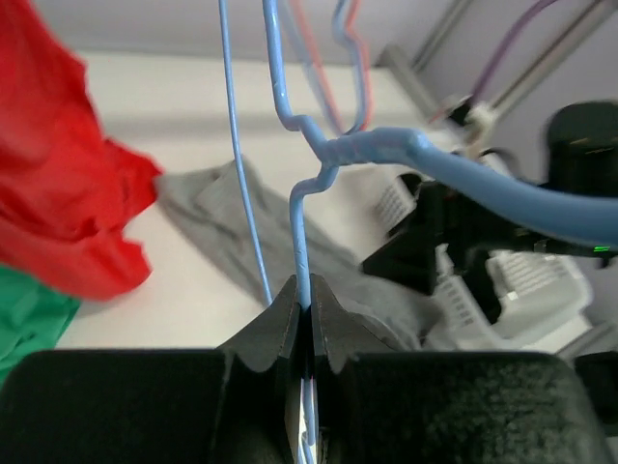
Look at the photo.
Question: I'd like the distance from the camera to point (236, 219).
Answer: About 50.9 cm from the camera.

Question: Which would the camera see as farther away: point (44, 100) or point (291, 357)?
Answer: Point (44, 100) sits farther back.

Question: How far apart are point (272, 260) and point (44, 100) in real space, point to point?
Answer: Best guess: 31.0 cm.

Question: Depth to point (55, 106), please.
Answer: Roughly 41.9 cm.

